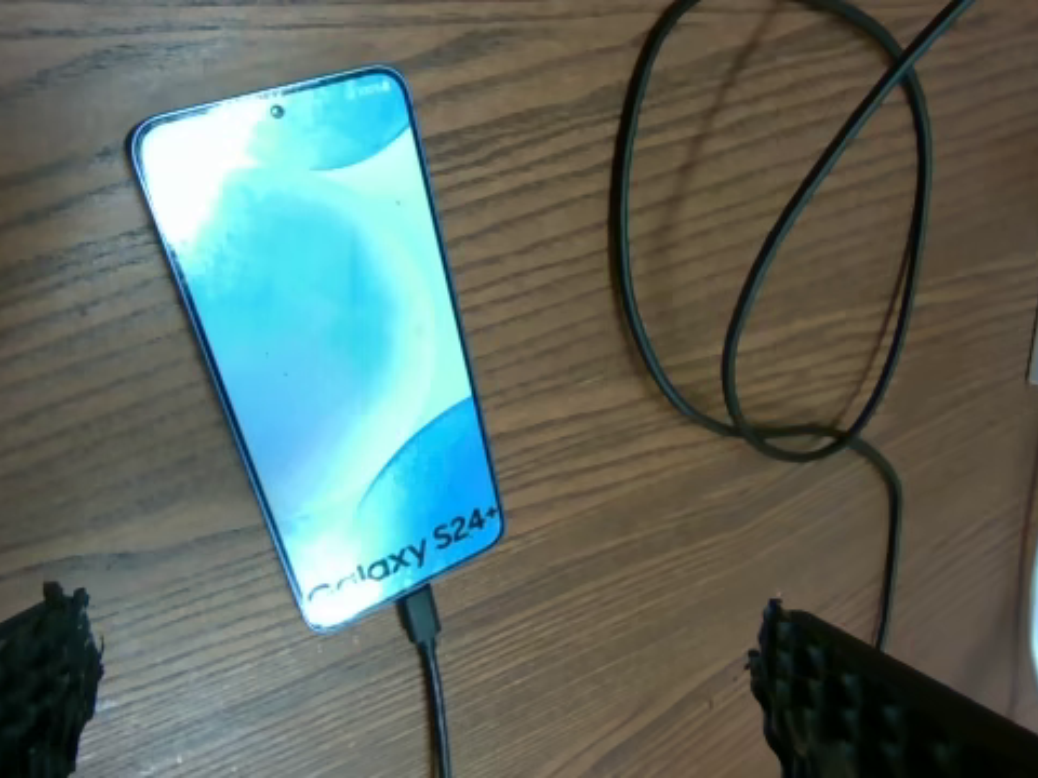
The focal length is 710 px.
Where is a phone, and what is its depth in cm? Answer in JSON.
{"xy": [284, 180], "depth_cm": 18.3}
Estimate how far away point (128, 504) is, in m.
0.194
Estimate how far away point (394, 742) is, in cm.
26.0
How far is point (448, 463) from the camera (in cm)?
22.9
